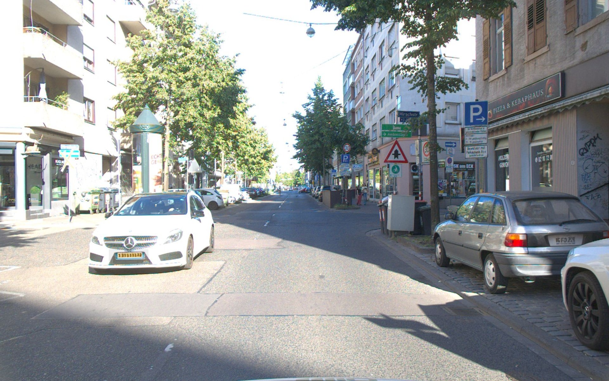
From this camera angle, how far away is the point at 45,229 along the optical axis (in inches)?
768

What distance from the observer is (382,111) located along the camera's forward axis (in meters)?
41.0

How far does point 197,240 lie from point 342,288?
12.0 ft

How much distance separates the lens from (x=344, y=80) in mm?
69524

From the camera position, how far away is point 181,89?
28973mm

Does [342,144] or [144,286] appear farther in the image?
[342,144]

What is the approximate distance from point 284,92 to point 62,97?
16947 millimetres

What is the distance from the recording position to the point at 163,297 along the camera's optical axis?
7148 mm

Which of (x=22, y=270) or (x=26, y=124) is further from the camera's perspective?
(x=26, y=124)

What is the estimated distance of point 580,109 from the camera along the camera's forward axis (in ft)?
41.8

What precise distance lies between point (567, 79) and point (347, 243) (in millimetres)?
7020

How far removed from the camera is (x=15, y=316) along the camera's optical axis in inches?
247

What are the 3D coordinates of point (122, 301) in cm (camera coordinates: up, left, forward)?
(-148, 254, 697)

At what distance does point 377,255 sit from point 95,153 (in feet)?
80.5

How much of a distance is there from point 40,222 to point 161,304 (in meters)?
18.6

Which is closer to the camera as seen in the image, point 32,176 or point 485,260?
point 485,260

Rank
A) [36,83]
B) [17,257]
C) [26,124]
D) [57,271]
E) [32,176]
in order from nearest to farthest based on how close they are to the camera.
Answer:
[57,271] → [17,257] → [26,124] → [36,83] → [32,176]

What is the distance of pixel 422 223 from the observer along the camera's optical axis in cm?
1573

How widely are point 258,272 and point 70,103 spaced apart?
23.0 m

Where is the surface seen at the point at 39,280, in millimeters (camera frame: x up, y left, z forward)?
(-1510, 4613, 8745)

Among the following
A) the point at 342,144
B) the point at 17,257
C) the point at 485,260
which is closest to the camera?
the point at 485,260

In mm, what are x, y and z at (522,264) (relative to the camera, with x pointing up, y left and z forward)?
(-947, -2731, 6563)

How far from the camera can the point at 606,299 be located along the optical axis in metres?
4.68
